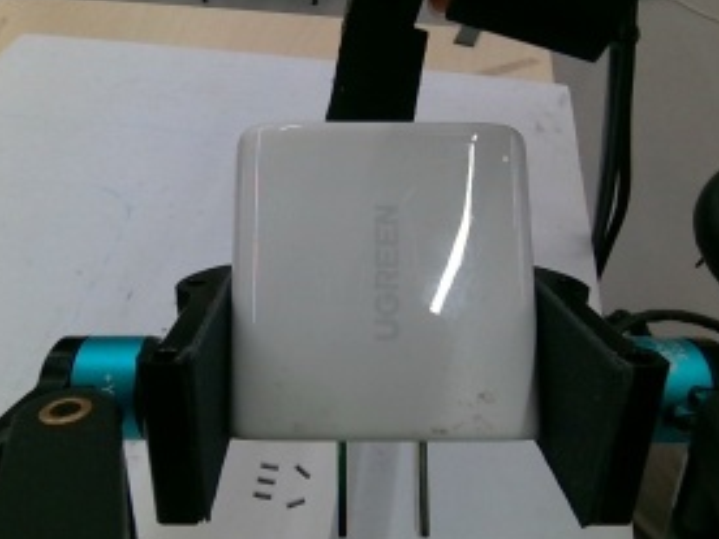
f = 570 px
the white UGREEN charger at (384, 318) z-depth: 91 mm
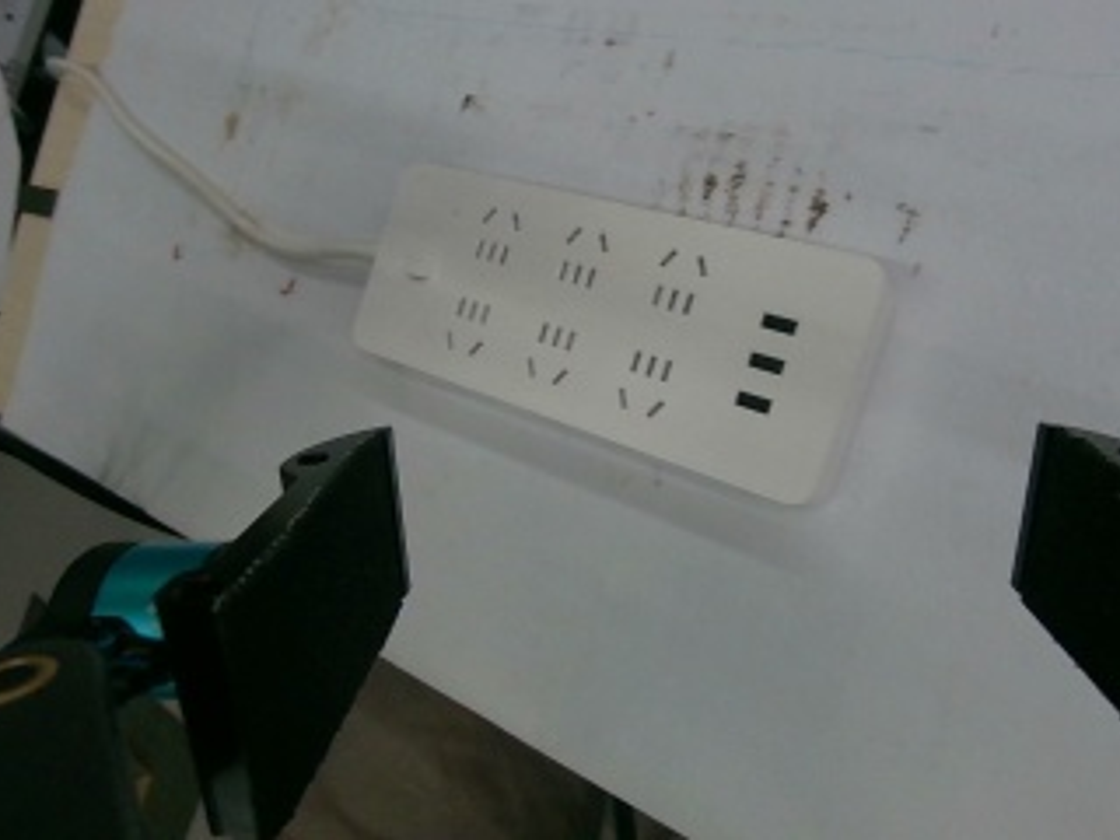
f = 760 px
the power strip at (673, 330) z-depth: 274 mm
